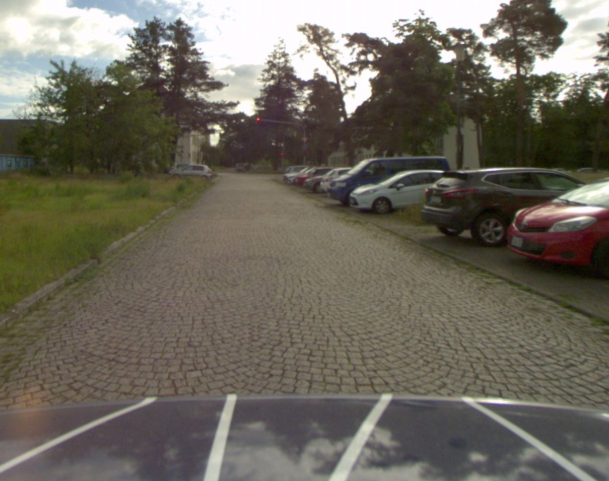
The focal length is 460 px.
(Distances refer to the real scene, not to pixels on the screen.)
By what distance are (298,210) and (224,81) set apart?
160 feet

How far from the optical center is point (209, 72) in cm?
5701

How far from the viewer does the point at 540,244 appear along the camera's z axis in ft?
24.9

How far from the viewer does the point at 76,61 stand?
35.3m

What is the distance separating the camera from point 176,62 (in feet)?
183

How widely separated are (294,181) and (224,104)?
28.1 meters

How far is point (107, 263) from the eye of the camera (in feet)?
24.9

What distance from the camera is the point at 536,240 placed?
7.77 meters

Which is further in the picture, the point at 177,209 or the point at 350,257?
the point at 177,209

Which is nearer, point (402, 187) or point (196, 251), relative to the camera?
point (196, 251)

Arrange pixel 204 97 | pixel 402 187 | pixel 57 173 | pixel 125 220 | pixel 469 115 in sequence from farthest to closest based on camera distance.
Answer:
pixel 469 115 > pixel 204 97 > pixel 57 173 > pixel 402 187 > pixel 125 220

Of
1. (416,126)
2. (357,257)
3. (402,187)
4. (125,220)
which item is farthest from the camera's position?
(416,126)

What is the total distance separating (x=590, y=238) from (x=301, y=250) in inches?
175

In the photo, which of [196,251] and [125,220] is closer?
[196,251]

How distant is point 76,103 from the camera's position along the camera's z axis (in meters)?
34.1

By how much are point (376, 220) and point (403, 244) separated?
4396mm

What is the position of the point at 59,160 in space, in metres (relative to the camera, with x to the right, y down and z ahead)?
(-21.58, -6.77, 36.67)

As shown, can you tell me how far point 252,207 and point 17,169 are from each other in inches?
930

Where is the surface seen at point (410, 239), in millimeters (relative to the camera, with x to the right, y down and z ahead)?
(2389, -91, 11577)

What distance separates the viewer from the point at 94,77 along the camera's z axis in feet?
113

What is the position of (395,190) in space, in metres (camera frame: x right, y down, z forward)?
(2.91, -1.77, 16.18)

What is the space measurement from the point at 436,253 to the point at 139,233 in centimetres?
653

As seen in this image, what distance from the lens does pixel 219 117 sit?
179 feet
